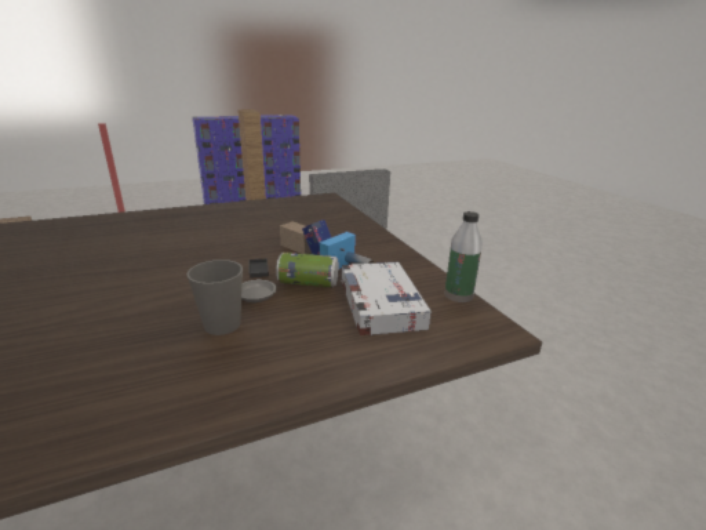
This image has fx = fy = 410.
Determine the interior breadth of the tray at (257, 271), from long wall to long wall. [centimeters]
3.9
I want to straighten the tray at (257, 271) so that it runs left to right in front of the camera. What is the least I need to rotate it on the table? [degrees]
77
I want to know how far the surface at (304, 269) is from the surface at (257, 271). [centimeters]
14.9
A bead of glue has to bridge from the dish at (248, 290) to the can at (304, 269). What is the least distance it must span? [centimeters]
1.3
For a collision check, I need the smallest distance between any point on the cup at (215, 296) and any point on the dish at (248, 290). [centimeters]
4.3
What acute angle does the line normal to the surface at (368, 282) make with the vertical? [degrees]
0
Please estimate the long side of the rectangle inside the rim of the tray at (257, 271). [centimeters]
7.3
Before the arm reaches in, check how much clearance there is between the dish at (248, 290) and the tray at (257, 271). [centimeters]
3.9
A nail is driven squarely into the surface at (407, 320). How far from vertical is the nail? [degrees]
90
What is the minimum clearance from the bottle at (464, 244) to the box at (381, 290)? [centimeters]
7.8
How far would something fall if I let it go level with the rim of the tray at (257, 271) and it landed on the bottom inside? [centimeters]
0.9
